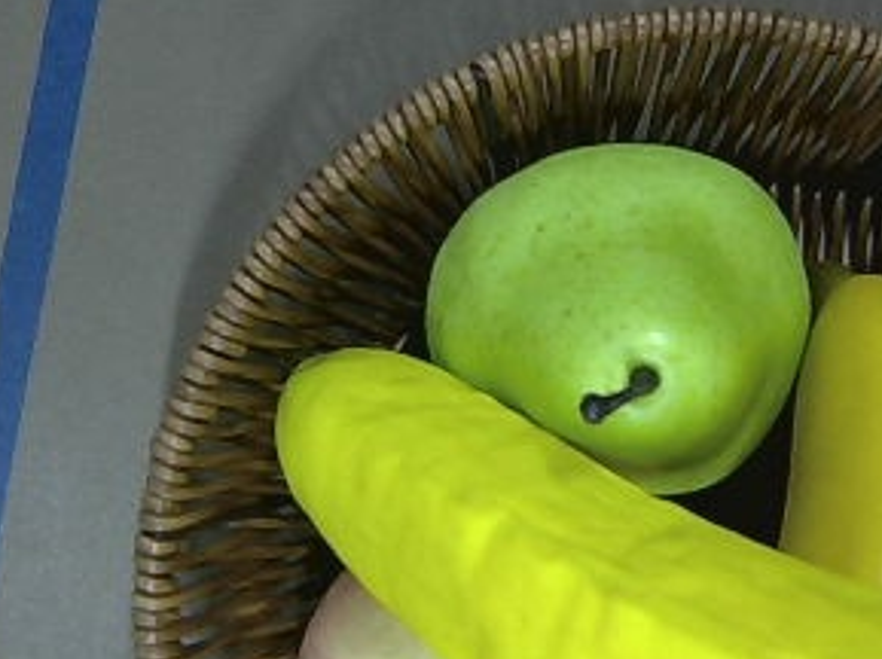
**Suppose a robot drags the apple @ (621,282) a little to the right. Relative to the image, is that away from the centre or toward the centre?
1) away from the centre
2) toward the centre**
1

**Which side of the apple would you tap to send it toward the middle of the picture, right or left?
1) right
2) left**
1

